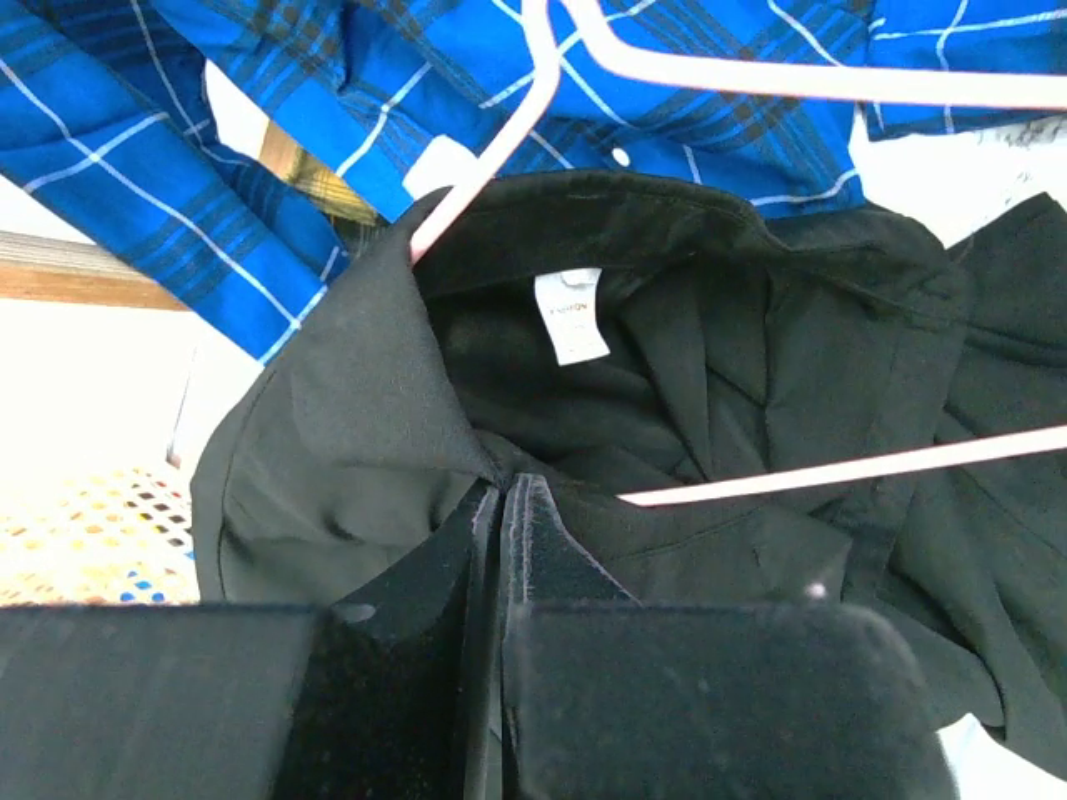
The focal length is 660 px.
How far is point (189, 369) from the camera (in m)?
0.598
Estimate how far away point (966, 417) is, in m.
0.318
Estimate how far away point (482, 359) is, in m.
0.239
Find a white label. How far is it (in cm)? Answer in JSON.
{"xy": [442, 165], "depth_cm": 35.0}
